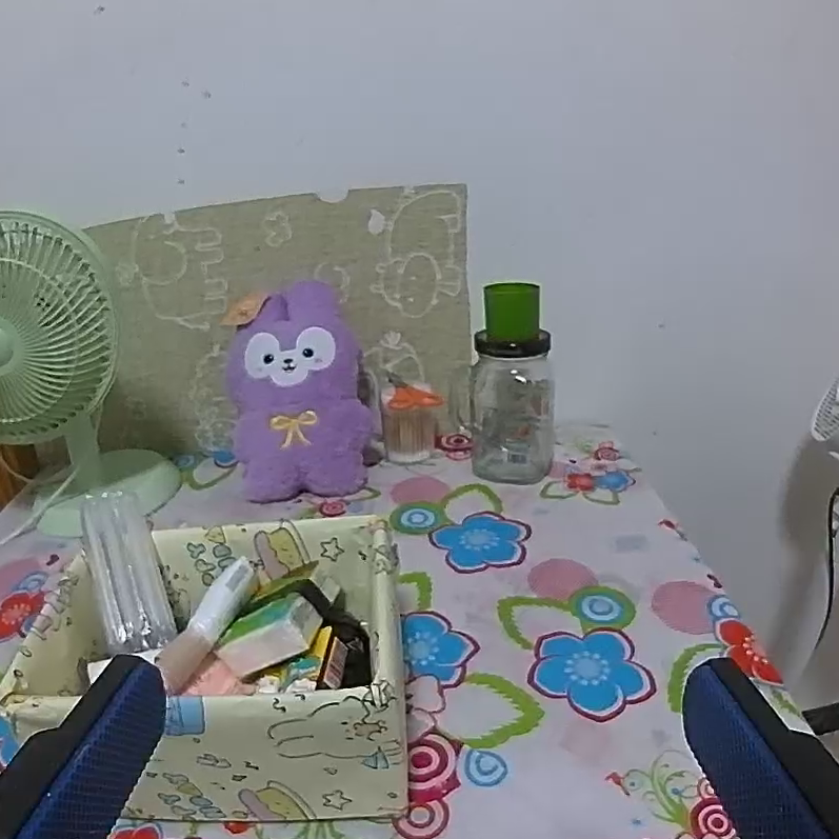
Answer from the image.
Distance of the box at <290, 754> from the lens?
Looks like 26.7 centimeters.
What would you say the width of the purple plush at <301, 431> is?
Best guess: 12.7 centimeters.
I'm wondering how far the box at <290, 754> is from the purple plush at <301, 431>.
Around 37.6 centimeters, point to point.
